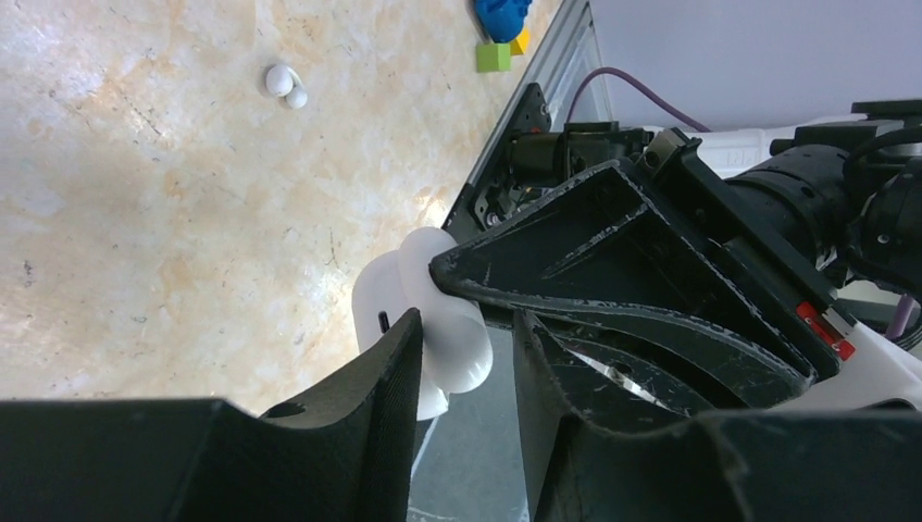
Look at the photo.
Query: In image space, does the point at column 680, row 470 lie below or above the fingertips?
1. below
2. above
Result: 1. below
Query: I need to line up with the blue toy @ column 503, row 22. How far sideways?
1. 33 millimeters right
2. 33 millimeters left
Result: 1. 33 millimeters right
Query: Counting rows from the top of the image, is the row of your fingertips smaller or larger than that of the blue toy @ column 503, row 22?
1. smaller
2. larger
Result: 2. larger
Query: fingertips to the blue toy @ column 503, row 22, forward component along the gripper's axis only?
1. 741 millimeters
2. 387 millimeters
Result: 2. 387 millimeters
